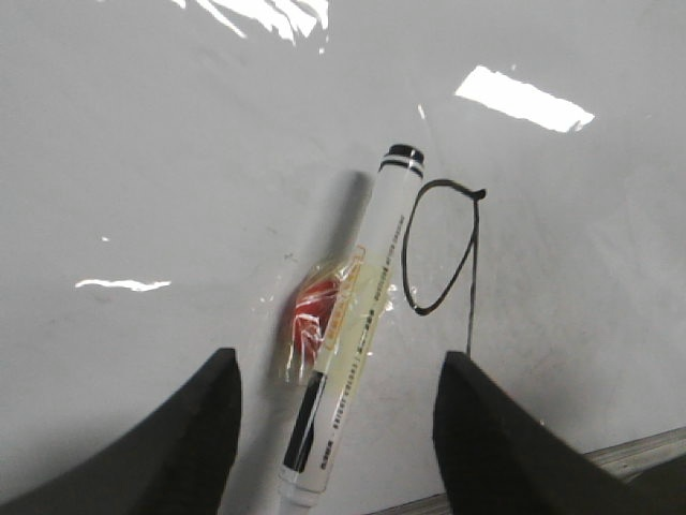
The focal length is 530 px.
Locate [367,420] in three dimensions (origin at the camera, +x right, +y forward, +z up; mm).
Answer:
(9, 207, -72)

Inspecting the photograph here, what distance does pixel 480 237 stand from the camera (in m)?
0.244

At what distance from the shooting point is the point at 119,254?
14.9 centimetres

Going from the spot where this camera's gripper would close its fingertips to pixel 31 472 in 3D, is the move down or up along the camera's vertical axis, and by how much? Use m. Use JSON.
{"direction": "down", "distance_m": 0.028}

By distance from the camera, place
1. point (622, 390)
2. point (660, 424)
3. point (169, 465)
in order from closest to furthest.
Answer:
point (169, 465) → point (622, 390) → point (660, 424)

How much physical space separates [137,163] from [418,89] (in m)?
0.117

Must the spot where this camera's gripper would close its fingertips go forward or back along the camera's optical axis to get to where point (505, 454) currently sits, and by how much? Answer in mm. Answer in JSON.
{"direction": "back", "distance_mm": 38}

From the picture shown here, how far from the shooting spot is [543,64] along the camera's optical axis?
268 mm

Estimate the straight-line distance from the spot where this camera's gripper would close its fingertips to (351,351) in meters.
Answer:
0.053

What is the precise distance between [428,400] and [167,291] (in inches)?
4.93

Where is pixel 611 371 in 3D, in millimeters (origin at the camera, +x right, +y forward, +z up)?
(164, 327, -83)

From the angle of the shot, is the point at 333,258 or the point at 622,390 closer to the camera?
the point at 333,258

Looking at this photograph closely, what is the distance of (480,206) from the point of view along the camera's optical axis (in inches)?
9.55

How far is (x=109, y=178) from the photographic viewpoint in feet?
0.480

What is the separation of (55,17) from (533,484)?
0.149 meters

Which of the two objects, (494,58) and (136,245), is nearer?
(136,245)

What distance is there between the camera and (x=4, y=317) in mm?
134

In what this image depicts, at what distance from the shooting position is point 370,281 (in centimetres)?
17.5

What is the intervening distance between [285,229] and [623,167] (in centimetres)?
24.2

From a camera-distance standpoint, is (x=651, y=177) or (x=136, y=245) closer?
(x=136, y=245)

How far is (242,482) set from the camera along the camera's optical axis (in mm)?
177

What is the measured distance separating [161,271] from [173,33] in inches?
2.72

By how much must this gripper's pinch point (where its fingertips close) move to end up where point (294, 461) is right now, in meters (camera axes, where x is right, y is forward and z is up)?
(-0.014, 0.044, -0.035)

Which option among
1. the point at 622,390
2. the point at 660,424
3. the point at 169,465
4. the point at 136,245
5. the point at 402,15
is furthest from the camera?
the point at 660,424

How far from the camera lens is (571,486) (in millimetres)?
69

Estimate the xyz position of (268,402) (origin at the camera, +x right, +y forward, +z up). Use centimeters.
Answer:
(-2.5, 18.0, -5.7)

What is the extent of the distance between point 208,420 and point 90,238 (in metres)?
0.081
